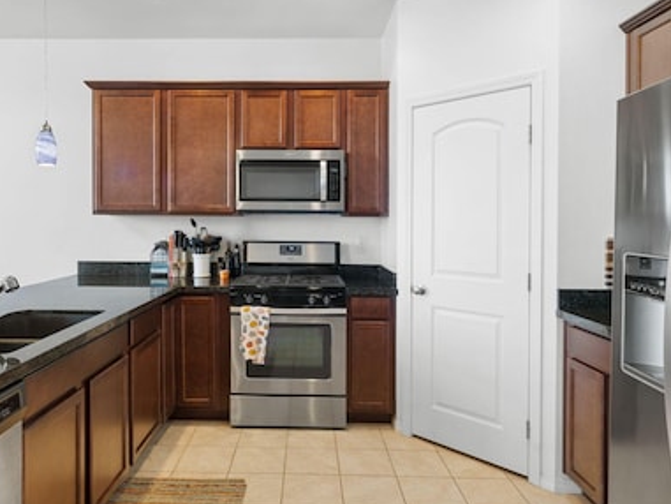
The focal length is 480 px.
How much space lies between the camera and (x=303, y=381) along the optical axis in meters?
3.14

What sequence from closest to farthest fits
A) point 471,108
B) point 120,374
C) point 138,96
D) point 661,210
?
point 661,210
point 120,374
point 471,108
point 138,96

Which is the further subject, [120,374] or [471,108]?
[471,108]

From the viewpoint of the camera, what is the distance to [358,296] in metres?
3.19

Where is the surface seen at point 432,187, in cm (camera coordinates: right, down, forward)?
(56, -39, 299)

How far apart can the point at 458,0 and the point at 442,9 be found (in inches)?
4.0

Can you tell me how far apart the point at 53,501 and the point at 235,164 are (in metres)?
2.38

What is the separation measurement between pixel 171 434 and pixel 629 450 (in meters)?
2.43

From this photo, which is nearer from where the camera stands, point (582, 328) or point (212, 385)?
point (582, 328)

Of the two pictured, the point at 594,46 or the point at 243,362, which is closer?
the point at 594,46

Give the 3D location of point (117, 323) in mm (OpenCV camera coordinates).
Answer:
(-959, 311, 2014)

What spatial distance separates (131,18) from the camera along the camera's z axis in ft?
10.7

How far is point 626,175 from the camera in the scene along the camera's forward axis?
65.6 inches

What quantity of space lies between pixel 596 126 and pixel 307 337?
1.97m

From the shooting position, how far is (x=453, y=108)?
2.89 m

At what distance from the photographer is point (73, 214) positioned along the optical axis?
364cm

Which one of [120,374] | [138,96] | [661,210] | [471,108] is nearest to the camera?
[661,210]

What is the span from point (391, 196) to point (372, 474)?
178cm

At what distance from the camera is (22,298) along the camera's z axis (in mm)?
2396

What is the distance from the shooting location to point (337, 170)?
11.2 ft

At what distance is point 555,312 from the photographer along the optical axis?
2.57 meters

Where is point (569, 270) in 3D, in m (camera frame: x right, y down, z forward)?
(1.14, 0.09, 2.57)

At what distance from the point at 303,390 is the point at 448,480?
0.98 m
